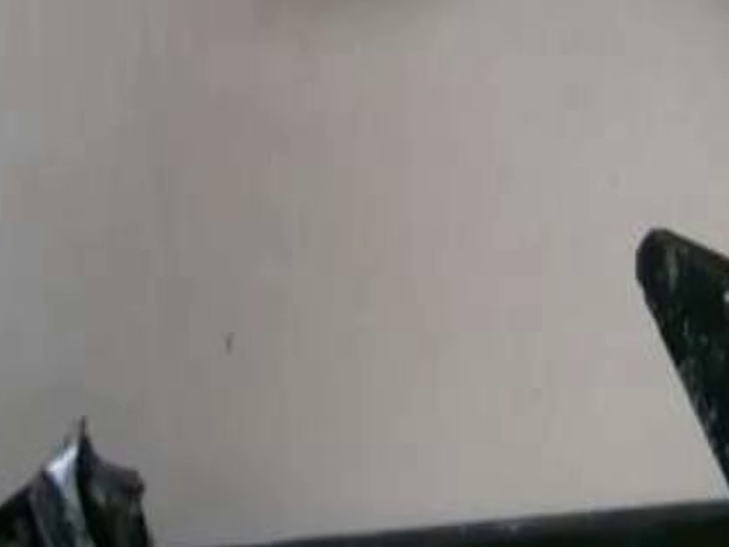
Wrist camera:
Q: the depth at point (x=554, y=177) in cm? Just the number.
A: 48.0
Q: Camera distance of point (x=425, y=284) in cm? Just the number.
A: 49.2
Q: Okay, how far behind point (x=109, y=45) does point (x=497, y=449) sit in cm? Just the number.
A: 13.3
